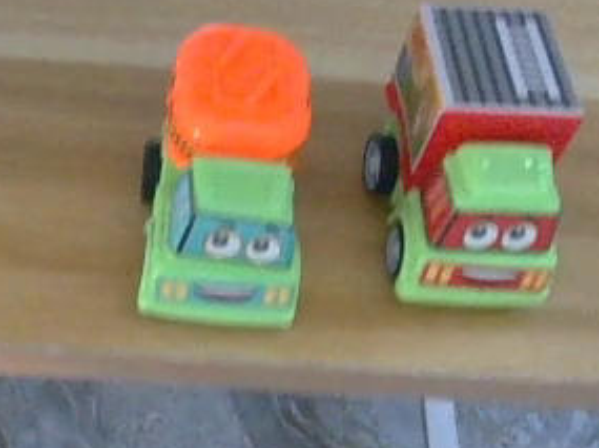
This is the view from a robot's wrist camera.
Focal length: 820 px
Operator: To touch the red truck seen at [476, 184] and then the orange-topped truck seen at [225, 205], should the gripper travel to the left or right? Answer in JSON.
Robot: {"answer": "left"}
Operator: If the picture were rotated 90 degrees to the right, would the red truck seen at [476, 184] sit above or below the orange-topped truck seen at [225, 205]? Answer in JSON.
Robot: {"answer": "below"}
